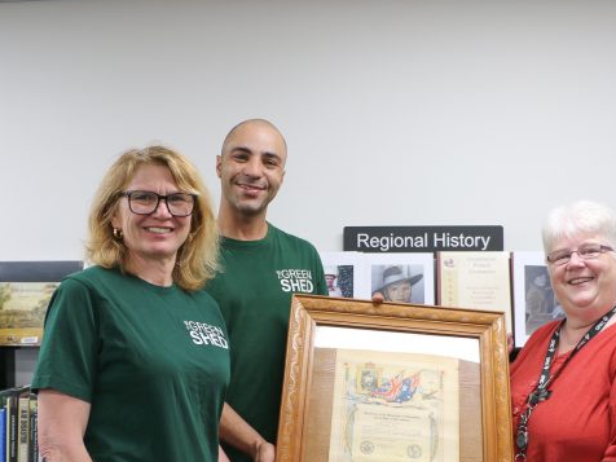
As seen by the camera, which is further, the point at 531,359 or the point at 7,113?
the point at 7,113

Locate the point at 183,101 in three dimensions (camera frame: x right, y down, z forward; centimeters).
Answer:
(-57, -59, 272)

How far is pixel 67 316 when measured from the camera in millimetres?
1170

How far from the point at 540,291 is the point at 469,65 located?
3.55 feet

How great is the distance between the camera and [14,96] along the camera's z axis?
282cm

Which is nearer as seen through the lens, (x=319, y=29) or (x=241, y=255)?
(x=241, y=255)

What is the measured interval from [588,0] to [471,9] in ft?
1.74

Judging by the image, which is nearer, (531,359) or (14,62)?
(531,359)

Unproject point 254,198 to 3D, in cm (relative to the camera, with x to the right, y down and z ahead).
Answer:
(-15, -9, 164)

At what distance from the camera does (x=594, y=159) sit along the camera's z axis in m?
2.57

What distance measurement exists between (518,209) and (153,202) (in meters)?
1.80

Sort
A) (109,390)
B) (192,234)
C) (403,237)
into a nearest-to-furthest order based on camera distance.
1. (109,390)
2. (192,234)
3. (403,237)

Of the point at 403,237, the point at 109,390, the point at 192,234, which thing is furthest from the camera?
the point at 403,237

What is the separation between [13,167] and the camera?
2791mm

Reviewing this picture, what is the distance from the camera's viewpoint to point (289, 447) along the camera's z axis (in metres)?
1.34

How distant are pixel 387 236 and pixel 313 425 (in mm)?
1272

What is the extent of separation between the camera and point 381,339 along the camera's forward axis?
1471 mm

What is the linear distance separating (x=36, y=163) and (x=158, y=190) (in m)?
1.72

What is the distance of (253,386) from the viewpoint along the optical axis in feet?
5.08

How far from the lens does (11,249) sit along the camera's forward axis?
275 centimetres

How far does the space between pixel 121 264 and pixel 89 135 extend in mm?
1629

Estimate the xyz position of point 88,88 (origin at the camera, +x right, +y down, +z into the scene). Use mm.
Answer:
(-1011, -652, 2774)

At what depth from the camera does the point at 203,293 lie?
146 centimetres
